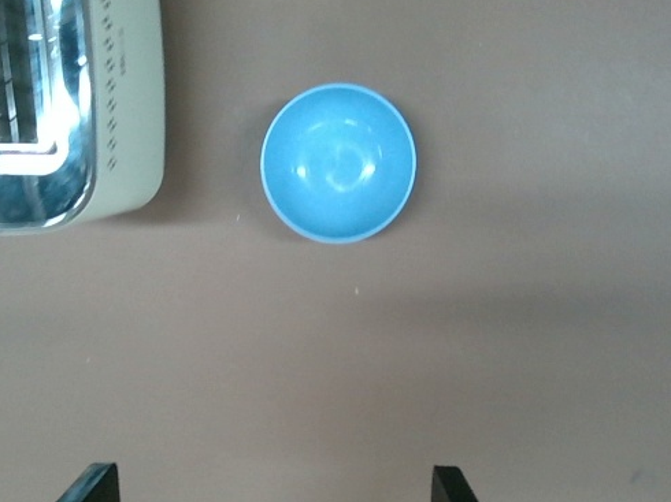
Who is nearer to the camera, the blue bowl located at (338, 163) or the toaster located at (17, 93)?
toaster
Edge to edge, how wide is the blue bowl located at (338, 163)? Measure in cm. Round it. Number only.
14
